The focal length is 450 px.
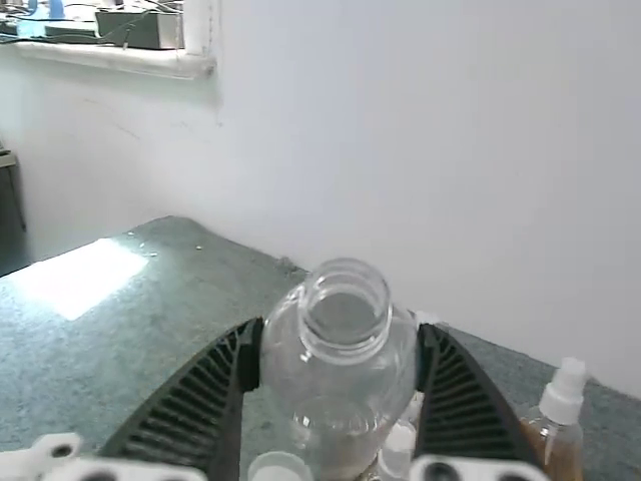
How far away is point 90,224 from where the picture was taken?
3.409ft

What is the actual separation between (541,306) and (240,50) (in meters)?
0.523

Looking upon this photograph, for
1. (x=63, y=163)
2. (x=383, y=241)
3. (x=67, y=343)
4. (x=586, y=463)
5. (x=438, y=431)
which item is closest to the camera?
(x=438, y=431)

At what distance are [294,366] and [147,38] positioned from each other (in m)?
0.801

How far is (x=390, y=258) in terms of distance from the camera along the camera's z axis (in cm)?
63.1

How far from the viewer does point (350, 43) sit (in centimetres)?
54.7

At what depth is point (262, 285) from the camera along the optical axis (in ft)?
2.116

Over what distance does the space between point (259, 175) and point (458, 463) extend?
0.653m

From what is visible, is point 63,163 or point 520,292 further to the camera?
point 63,163

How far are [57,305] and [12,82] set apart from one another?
721 millimetres

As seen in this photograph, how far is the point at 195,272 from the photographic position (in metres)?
0.665

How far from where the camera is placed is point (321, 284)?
0.387 ft

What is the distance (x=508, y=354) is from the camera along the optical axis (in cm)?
56.4

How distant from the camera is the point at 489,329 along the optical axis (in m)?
0.592

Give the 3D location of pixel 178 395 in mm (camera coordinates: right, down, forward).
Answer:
(-31, 32, 93)

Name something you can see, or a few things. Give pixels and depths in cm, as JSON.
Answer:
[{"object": "open bottle", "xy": [335, 401], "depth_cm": 11.9}]

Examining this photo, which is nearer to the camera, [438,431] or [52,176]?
[438,431]

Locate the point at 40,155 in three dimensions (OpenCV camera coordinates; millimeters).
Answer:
(-669, -198, 1049)
